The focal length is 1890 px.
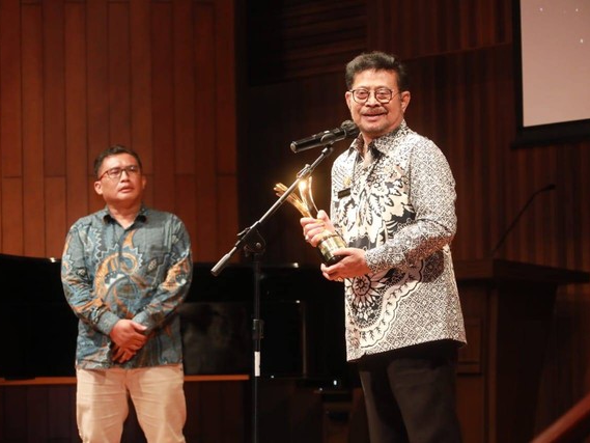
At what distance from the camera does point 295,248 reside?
1413 cm

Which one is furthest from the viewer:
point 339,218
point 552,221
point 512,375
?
point 552,221

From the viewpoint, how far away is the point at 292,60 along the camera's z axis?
14.3m

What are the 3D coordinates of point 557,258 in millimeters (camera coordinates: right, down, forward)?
(1626, 231, 11736)

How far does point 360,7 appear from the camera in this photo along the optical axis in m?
13.9

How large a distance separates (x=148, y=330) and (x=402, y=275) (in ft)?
10.2

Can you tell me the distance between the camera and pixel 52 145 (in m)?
12.9

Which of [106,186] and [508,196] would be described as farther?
[508,196]

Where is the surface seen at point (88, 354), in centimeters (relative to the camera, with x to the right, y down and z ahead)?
(-88, 57, 807)

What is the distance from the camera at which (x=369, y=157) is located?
5380 millimetres

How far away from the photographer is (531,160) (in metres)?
12.0

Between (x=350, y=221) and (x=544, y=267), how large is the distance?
4690 millimetres

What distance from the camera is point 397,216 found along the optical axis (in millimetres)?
5166

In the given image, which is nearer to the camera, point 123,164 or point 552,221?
point 123,164

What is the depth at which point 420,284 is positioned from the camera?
199 inches

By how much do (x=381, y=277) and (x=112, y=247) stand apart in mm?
3334

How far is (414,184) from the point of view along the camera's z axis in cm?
514

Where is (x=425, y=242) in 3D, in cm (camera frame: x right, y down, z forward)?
(34, 5, 494)

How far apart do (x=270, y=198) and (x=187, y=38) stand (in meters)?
1.65

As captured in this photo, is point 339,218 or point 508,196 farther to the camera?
point 508,196

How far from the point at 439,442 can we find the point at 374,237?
24.7 inches

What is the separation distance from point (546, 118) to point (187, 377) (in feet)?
10.4

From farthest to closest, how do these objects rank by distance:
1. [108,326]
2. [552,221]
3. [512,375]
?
[552,221] > [512,375] > [108,326]
